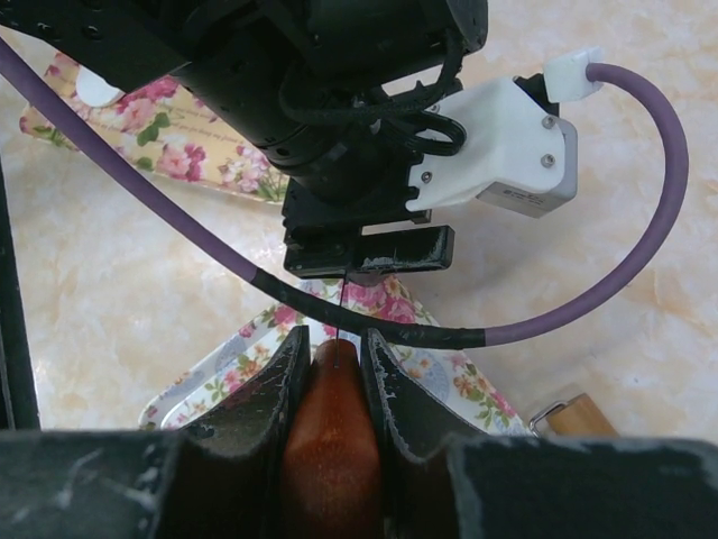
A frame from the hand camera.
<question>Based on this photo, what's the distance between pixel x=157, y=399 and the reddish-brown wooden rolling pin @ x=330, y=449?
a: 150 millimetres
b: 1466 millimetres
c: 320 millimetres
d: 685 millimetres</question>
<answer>c</answer>
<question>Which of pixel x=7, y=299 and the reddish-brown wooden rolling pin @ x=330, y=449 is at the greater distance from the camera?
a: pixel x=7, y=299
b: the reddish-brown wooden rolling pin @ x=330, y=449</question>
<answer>a</answer>
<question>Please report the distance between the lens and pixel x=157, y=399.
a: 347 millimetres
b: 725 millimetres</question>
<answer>a</answer>
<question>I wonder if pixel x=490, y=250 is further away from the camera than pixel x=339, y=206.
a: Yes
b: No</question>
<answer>a</answer>
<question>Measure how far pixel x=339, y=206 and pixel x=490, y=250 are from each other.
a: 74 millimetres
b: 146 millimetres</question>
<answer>b</answer>
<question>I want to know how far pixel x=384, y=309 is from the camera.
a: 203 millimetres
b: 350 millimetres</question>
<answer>b</answer>
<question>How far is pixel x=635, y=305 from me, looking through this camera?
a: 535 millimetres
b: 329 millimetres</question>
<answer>b</answer>
